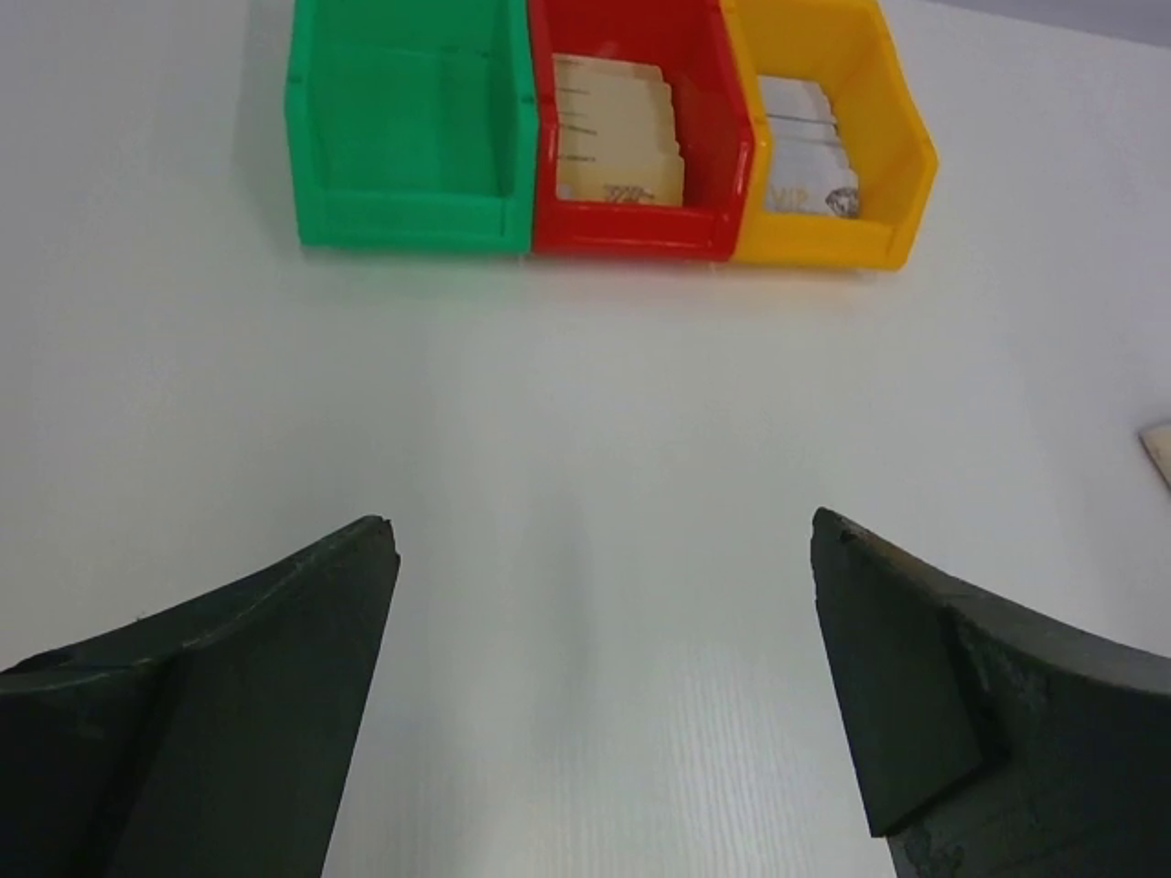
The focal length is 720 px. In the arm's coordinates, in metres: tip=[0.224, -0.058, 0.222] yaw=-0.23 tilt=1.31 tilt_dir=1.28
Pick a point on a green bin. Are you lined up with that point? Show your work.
Green bin: at (408, 96)
Where the gripper would land if lowered straight down: (499, 664)
Gap right in the image ≈ -0.079 m
Gap up in the image ≈ 0.336 m
Image right, in the arm's axes = (cos(yaw), sin(yaw)) = (cos(-0.23), sin(-0.23)) = (0.974, -0.228)
Image up, in the arm's axes = (-sin(yaw), cos(yaw)) = (0.228, 0.974)
Move = gap right × image right + gap up × image up = -0.079 × (0.974, -0.228) + 0.336 × (0.228, 0.974) = (0.000, 0.345) m
New position = tip + move = (0.224, -0.058) + (0.000, 0.345) = (0.224, 0.287) m
Length of the move = √(0.000² + 0.345²) = 0.345 m
Lined up (within 0.02 m)? 0.345 ≥ 0.02, so no
